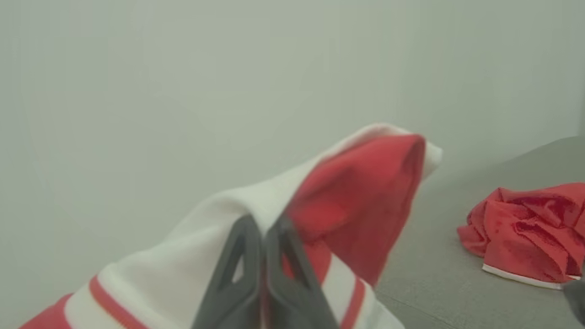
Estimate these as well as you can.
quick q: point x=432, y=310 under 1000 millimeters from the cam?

Yep.

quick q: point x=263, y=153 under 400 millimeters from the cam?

Nope.

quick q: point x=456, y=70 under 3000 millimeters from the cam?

Yep.

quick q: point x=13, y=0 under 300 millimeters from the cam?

Nope.

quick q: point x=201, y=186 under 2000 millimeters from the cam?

Yep.

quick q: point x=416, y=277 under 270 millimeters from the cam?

Nope.

